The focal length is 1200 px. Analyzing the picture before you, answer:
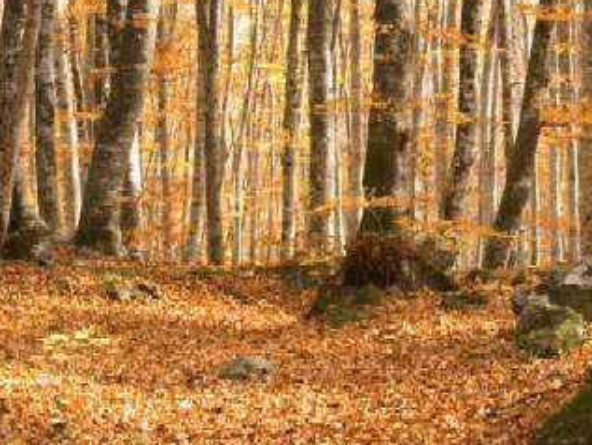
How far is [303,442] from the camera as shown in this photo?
9.57 meters

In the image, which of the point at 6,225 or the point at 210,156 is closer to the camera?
the point at 6,225

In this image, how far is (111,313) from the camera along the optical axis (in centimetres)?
1350

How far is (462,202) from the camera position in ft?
52.5

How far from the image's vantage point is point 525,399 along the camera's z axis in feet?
32.7

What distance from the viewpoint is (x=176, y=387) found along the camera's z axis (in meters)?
11.1

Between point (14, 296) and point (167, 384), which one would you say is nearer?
point (167, 384)

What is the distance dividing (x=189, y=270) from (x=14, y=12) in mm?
4117

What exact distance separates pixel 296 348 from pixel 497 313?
2.50 metres

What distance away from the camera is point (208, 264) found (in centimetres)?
1866

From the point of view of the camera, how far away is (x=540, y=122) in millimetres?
15002

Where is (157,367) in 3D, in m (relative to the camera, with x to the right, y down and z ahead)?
(-1.32, 1.39, 11.76)

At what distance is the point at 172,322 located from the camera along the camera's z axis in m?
13.8

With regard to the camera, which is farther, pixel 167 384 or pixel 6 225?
pixel 6 225

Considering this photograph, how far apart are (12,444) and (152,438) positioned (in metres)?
1.22

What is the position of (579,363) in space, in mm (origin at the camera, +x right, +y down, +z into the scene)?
(2579, 1285, 10809)

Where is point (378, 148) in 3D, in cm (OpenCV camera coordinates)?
(96, -86, 1400)

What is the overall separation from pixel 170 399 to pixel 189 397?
19 cm

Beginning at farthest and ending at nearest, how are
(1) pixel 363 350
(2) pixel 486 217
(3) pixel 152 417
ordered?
(2) pixel 486 217
(1) pixel 363 350
(3) pixel 152 417

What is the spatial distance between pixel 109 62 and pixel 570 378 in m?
10.9

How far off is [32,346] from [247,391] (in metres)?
2.18

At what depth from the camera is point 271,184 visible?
39.7 m

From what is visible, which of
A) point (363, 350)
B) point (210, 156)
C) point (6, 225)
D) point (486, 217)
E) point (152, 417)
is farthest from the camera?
point (486, 217)
